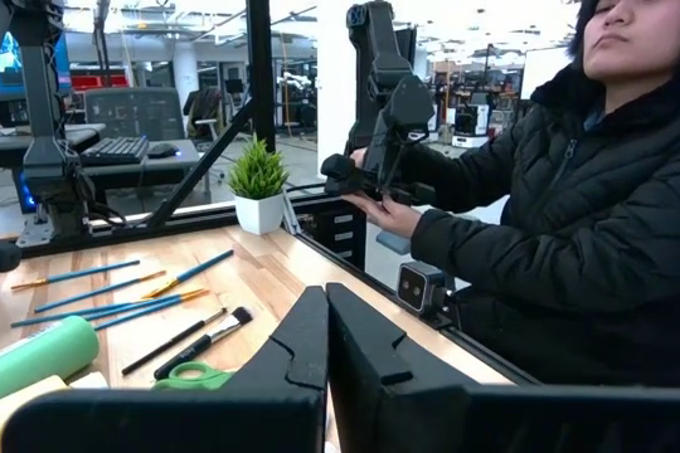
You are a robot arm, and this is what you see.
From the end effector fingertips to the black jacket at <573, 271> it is 44.0 cm.
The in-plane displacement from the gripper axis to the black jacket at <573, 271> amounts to 29.8 cm to the right and 13.3 cm down.
